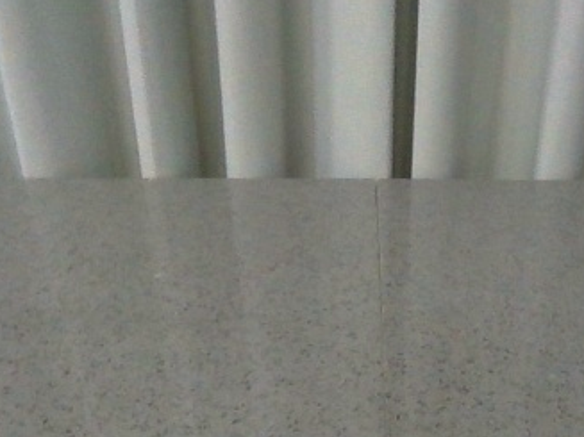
pixel x=354, y=336 depth estimate (cm) = 42
pixel x=195, y=175 depth estimate (cm) = 73
pixel x=33, y=270 depth estimate (cm) = 52
pixel x=183, y=250 depth estimate (cm) = 54
pixel x=95, y=63 depth estimate (cm) = 70
pixel x=500, y=100 depth estimate (cm) = 68
viewer distance to pixel x=524, y=57 (cm) = 66
